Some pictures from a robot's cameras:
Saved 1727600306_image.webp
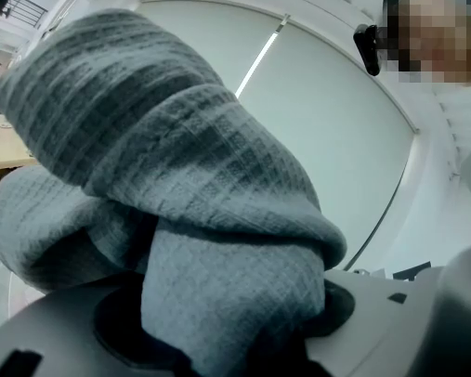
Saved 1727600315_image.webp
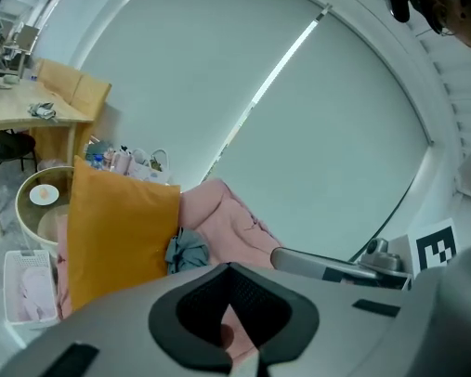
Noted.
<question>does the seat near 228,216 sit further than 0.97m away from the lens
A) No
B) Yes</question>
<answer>A</answer>
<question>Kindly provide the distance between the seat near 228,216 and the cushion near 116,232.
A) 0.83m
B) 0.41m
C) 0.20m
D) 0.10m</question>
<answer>B</answer>
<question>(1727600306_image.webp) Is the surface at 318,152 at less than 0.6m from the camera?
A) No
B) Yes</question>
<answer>A</answer>
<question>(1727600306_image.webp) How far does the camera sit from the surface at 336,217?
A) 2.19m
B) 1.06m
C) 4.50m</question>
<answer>B</answer>
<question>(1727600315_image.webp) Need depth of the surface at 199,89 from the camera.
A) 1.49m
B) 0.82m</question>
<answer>B</answer>
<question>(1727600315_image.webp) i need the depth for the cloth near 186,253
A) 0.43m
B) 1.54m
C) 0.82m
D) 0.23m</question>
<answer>A</answer>
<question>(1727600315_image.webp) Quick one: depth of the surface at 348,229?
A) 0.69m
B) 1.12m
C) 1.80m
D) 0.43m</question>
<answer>B</answer>
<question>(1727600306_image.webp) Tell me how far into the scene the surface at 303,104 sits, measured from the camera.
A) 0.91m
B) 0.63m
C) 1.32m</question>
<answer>A</answer>
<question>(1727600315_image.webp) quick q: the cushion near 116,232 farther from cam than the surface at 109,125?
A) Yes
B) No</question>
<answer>B</answer>
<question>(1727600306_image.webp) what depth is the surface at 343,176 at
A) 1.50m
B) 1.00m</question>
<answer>B</answer>
